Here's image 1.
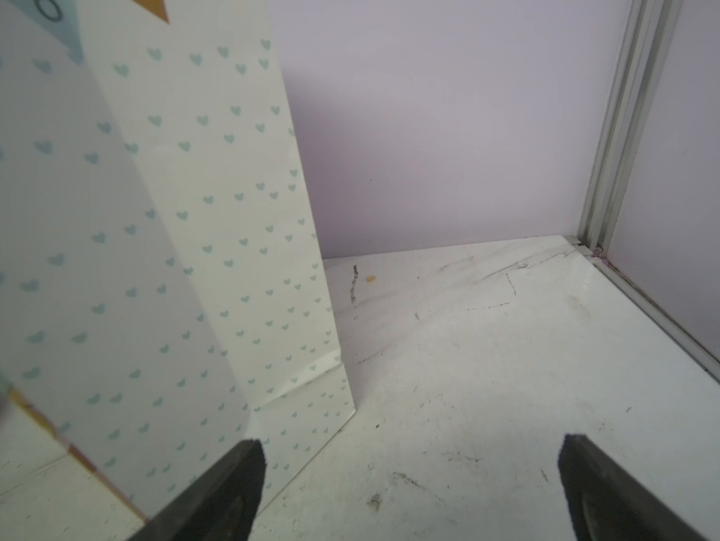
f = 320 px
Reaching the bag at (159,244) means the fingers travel 88mm to the left, 45mm up and 44mm forward.
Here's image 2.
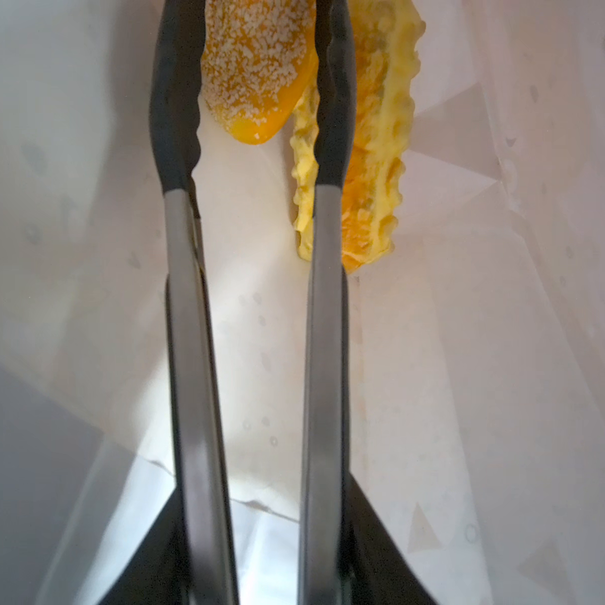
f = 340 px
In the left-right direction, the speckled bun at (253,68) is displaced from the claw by 4mm to the left.
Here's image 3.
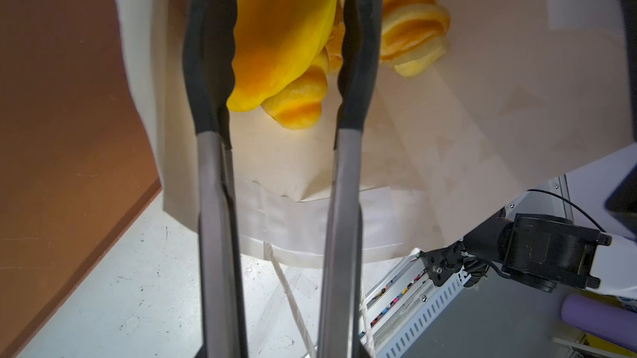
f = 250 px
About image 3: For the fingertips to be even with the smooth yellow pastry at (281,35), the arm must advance 109mm.
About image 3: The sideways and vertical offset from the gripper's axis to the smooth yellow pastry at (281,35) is 1mm to the right and 101mm up.
